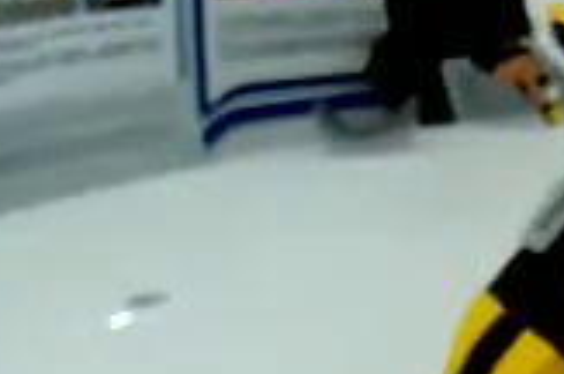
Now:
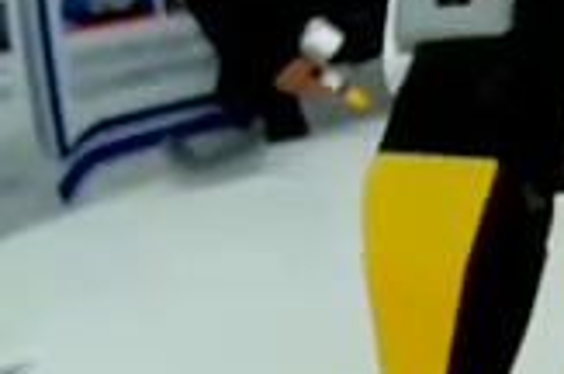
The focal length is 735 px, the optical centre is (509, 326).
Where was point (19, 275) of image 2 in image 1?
[161, 213]
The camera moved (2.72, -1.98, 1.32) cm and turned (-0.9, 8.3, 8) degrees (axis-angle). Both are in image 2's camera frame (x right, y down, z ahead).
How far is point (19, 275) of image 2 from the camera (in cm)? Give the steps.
Match in image 1: (161, 213)
Lens distortion: too large to triangulate
Depth: about 68.6 cm
